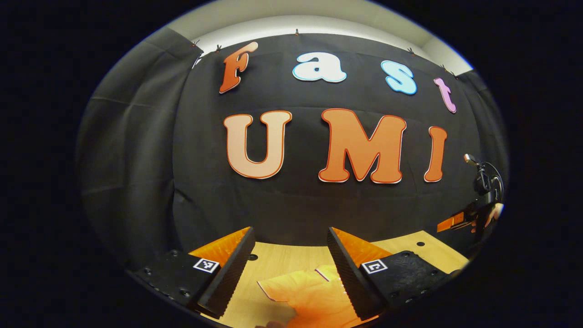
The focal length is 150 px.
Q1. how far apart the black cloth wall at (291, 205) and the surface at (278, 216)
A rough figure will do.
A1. roughly 0.09 m

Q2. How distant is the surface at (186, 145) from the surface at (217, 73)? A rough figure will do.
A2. roughly 0.54 m

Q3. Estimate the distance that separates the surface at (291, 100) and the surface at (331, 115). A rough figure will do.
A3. roughly 0.19 m

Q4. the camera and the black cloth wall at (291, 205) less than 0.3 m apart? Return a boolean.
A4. false

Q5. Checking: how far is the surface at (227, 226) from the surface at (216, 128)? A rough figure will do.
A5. roughly 0.58 m

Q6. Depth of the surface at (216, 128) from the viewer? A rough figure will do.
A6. roughly 0.65 m

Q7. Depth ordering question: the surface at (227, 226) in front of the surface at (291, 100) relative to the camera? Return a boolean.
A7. false

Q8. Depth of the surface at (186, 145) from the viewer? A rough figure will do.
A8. roughly 0.60 m

